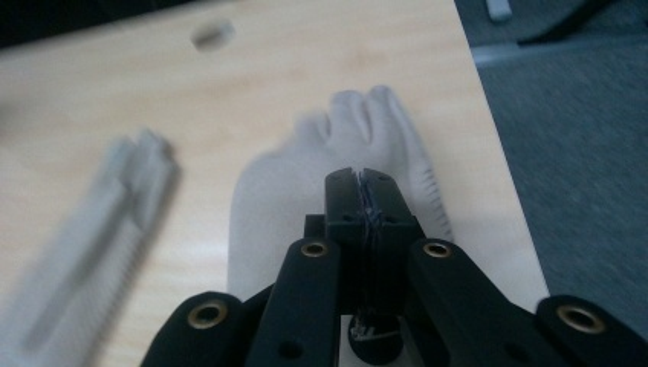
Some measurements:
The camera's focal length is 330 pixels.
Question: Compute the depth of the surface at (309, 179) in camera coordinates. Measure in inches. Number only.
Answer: 8.1

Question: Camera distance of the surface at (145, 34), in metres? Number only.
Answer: 0.419

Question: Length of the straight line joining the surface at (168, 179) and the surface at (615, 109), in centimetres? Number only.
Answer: 120.1

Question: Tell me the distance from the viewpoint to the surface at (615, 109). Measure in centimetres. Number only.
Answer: 94.8

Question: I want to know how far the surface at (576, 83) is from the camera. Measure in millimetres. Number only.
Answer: 1031

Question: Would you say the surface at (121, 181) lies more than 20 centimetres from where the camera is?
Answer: yes

